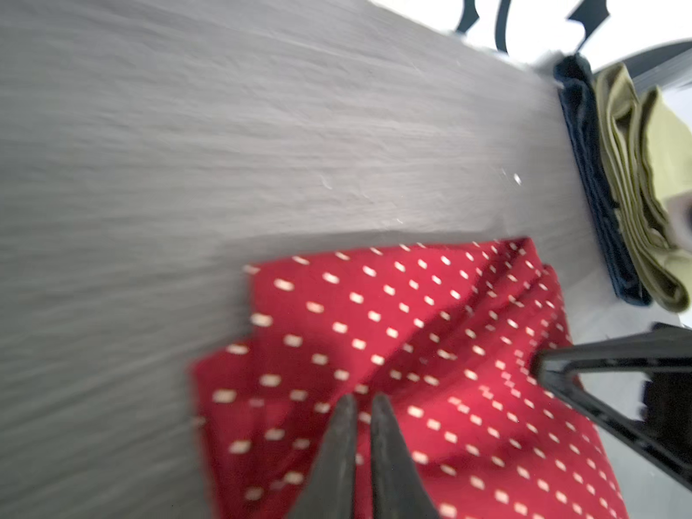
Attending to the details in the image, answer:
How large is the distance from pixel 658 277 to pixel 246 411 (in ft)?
1.238

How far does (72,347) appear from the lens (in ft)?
0.268

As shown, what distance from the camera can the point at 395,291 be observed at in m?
0.132

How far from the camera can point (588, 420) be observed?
0.508 feet

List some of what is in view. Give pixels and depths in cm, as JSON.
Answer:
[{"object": "denim skirt", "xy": [586, 170], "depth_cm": 30.2}]

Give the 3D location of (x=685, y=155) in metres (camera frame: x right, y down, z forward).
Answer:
(0.409, -0.116, 0.323)

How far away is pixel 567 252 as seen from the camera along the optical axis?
0.256 metres

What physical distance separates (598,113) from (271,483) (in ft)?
1.314

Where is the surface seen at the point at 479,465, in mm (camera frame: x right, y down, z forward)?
(56, 80, 121)

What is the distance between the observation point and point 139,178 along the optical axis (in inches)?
3.77

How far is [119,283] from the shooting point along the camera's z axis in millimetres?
89

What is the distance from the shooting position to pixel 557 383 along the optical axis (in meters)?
0.147

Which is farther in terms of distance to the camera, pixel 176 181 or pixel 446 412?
pixel 446 412

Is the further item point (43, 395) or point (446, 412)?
point (446, 412)

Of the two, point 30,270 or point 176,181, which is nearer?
point 30,270

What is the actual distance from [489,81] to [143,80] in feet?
0.809

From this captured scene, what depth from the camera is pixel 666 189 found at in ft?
0.906

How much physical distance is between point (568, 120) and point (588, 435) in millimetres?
308
